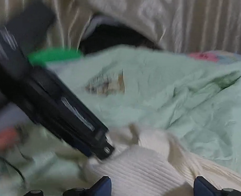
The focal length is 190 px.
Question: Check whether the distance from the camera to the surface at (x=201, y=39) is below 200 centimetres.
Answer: yes

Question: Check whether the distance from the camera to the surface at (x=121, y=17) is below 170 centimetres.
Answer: yes

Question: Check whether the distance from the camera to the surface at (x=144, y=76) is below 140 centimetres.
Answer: yes

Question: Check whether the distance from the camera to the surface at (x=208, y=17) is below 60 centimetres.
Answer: no

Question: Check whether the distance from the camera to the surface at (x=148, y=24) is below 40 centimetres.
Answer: no

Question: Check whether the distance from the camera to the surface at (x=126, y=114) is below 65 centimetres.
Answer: yes

